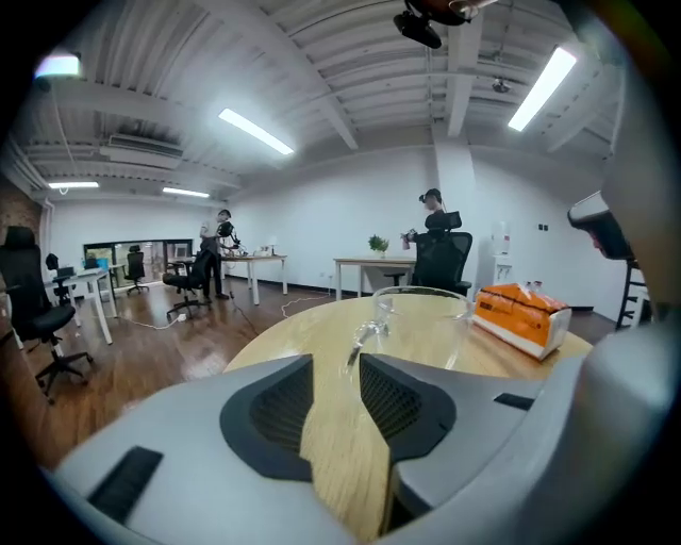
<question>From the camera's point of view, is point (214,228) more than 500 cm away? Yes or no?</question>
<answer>No.</answer>
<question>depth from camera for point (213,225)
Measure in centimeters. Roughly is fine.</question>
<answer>231 cm.</answer>
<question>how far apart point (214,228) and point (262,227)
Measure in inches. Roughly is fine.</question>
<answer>58 in.</answer>
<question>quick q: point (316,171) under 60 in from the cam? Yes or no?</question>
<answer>No.</answer>
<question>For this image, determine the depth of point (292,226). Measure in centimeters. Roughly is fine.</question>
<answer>332 cm.</answer>
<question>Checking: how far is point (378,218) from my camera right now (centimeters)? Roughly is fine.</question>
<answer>257 cm.</answer>
